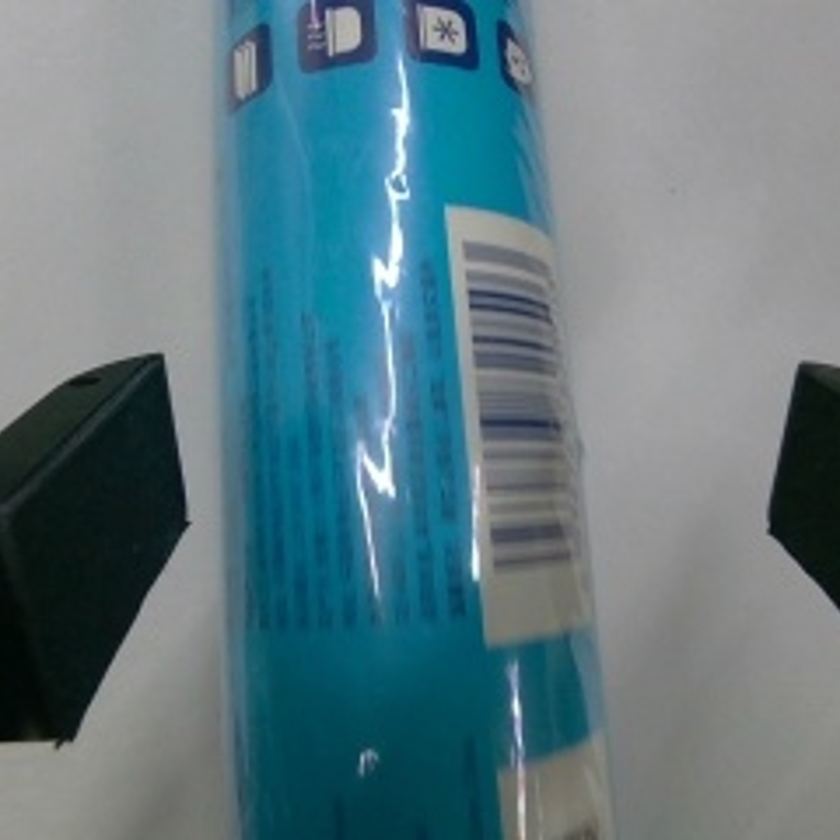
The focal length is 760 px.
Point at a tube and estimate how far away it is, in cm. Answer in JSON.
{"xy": [404, 435], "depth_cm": 10.1}
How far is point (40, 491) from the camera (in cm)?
7.0
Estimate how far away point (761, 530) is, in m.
0.162
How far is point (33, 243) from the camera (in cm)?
15.9
